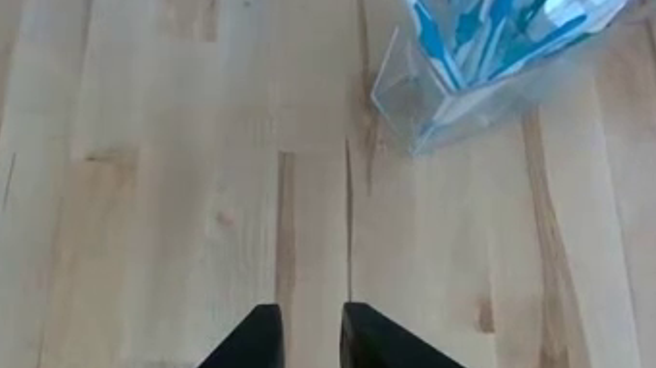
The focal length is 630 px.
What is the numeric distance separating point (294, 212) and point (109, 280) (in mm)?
118

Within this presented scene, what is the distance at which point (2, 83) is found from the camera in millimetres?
392

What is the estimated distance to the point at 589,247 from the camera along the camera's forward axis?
409 mm

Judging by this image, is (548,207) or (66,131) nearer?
(66,131)

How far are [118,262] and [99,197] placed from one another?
0.044 metres

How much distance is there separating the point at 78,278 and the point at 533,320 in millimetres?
271

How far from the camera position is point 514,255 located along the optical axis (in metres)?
0.399

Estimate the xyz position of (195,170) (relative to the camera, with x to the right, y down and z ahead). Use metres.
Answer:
(-0.083, -0.008, 0.389)

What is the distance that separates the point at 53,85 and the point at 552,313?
34.4cm

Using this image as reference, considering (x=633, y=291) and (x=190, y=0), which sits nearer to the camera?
(x=633, y=291)

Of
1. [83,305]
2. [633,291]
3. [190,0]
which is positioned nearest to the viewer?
[83,305]

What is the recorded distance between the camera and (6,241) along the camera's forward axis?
0.352 m

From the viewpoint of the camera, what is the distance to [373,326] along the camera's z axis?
9.8cm

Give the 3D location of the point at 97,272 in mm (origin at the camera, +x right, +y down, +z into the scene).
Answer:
(-135, 52, 354)

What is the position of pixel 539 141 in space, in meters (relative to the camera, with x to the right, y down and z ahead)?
(0.138, -0.027, 0.435)

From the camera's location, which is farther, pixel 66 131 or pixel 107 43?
pixel 107 43

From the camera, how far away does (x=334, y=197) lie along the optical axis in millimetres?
397

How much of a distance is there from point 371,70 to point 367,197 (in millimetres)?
93

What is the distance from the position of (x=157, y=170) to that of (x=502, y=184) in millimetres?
220

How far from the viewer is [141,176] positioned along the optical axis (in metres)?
0.382

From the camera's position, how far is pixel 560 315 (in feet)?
1.275

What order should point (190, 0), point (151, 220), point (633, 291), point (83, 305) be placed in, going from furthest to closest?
point (190, 0) > point (633, 291) > point (151, 220) > point (83, 305)

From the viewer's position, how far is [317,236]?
0.385 m
